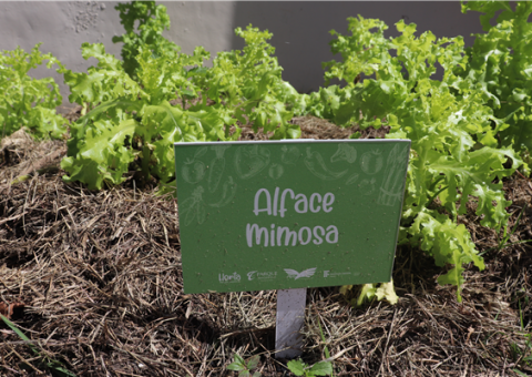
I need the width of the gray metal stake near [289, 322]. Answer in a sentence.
The real width of the gray metal stake near [289, 322] is roughly 2.5 cm.
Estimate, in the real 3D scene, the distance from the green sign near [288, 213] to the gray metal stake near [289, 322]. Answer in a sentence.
From the green sign near [288, 213] to the gray metal stake near [289, 322] it is 11.6 cm.
